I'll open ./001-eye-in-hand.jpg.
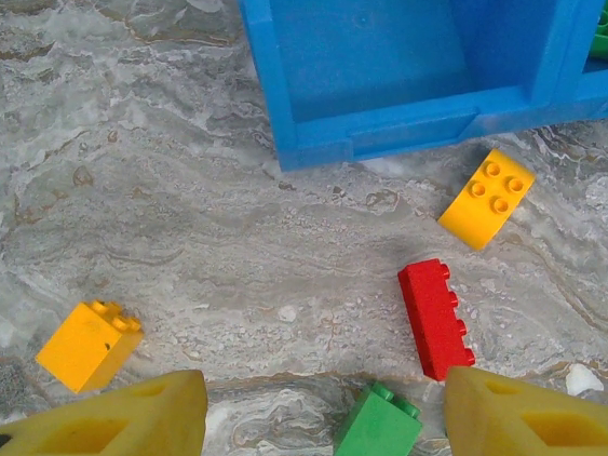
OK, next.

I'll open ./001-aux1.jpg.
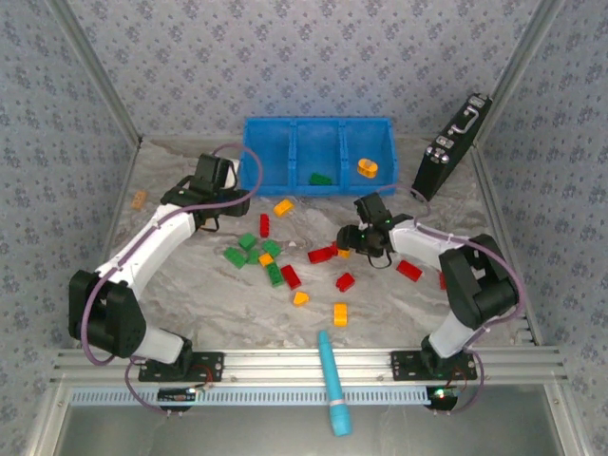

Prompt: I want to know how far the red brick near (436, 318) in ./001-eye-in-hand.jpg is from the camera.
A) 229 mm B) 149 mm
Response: A

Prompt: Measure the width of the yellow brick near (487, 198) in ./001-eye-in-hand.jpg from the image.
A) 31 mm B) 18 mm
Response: A

